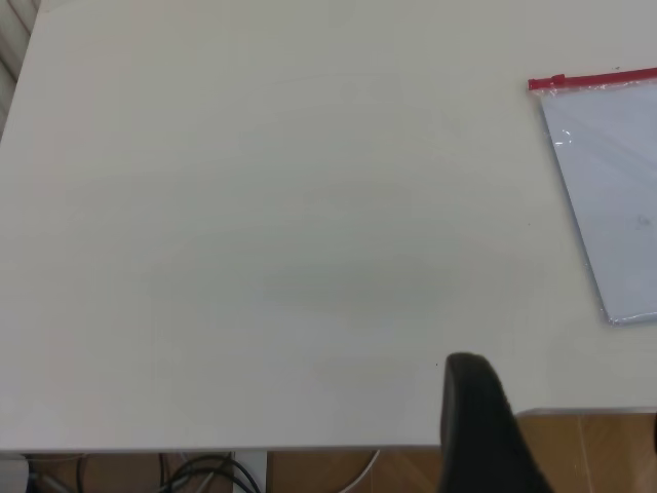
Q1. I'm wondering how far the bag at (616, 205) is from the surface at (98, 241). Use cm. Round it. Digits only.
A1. 42

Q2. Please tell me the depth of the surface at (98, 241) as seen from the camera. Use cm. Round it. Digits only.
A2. 52

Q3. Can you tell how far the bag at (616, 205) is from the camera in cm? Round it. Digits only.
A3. 51

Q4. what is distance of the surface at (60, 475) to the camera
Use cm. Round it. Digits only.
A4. 137

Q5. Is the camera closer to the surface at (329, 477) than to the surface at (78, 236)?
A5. nope

